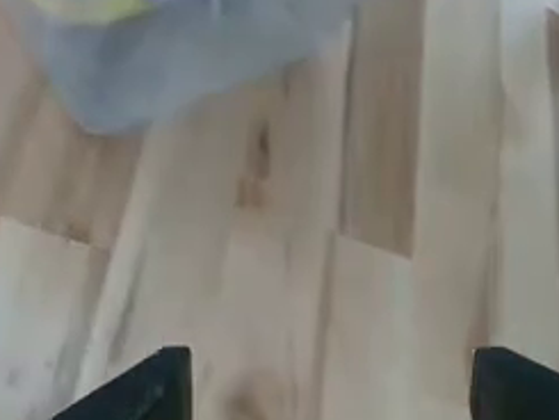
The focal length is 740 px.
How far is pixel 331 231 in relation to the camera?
33.4 cm

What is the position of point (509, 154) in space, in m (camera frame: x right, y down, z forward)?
(0.126, -0.030, 0.406)

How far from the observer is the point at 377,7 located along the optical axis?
1.371ft

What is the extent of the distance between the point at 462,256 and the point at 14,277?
0.205 metres

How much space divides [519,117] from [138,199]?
0.764 ft

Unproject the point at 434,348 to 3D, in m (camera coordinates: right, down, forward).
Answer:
(0.069, 0.062, 0.327)

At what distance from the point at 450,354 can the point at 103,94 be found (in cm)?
19.0

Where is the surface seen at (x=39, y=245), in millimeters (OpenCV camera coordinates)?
(-90, 14, 277)

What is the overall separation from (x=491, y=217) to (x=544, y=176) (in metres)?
0.053

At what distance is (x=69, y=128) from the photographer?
1.004 feet

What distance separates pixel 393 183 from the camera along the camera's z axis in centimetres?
36.2

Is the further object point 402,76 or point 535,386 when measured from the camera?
point 402,76

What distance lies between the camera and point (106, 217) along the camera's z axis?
0.294 metres

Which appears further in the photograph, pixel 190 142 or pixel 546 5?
pixel 546 5

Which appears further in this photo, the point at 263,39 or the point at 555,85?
the point at 555,85

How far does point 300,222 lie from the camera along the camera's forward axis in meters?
0.329

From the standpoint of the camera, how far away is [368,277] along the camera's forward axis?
330mm

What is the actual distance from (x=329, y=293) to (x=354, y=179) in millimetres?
63

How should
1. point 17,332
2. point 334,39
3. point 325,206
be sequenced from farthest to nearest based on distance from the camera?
point 334,39 → point 325,206 → point 17,332

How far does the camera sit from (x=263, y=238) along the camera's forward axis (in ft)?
1.045

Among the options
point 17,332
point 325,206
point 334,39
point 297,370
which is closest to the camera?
point 17,332

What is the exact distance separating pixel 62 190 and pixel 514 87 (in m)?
0.270

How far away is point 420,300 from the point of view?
1.103 feet
